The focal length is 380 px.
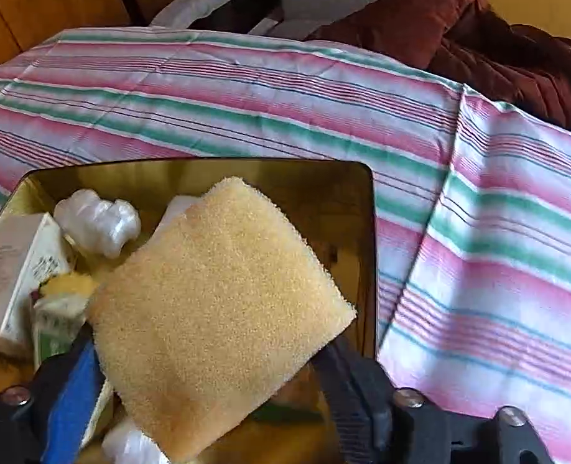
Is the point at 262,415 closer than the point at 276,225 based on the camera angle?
No

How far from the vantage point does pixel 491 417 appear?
17.7cm

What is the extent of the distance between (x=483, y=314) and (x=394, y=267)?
67 mm

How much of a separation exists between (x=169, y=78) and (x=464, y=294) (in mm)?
375

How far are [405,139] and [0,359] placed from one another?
1.135 feet

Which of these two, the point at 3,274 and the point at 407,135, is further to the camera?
the point at 407,135

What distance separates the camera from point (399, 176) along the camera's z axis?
280 mm

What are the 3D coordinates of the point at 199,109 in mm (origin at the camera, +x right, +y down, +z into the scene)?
(-82, -122, 361)

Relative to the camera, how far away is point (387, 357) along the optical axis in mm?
206

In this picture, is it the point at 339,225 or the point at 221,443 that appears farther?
the point at 339,225

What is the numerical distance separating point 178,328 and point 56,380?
35mm

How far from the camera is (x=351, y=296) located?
231 mm

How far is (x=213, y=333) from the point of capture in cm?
9.5

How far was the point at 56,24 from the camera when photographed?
77.4 cm

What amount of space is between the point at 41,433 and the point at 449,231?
0.844ft

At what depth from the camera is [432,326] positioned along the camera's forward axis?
22.0 centimetres

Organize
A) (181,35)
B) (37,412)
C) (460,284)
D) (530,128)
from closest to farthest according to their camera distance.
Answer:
(37,412)
(460,284)
(530,128)
(181,35)

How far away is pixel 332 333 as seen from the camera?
10.0cm

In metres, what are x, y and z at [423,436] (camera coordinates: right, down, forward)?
(0.031, 0.042, 0.069)

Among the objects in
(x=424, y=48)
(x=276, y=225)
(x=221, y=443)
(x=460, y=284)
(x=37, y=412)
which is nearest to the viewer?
(x=37, y=412)

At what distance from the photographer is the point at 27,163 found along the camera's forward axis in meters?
0.359

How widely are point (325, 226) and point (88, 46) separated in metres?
0.532

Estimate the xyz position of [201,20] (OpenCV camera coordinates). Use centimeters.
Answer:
(-14.5, -40.5, 63.9)
